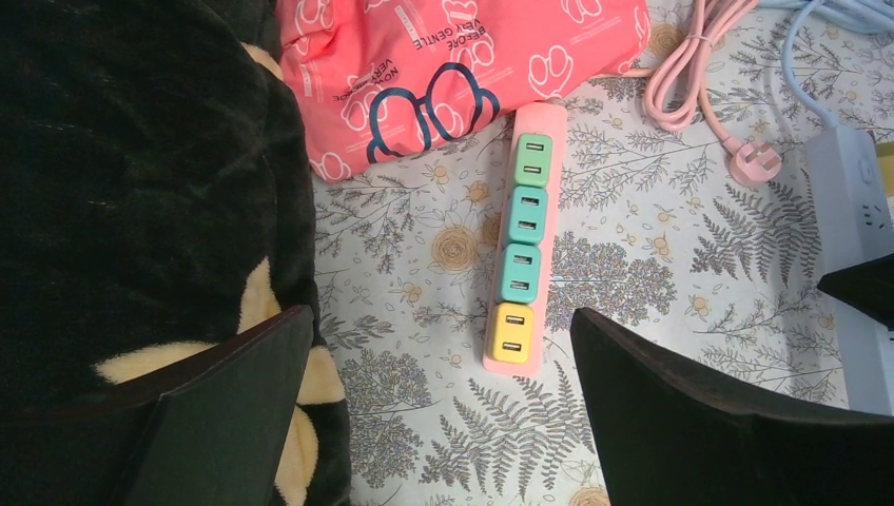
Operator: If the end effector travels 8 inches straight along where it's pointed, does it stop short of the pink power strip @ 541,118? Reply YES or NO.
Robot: YES
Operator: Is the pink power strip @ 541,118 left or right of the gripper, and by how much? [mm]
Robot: right 80
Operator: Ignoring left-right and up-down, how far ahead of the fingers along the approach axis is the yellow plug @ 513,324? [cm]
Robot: 8.2
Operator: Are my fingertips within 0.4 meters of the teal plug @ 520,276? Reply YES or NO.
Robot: YES
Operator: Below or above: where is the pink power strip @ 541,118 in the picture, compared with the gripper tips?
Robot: above
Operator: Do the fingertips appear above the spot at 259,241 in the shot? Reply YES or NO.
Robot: NO
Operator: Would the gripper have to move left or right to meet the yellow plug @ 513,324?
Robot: right
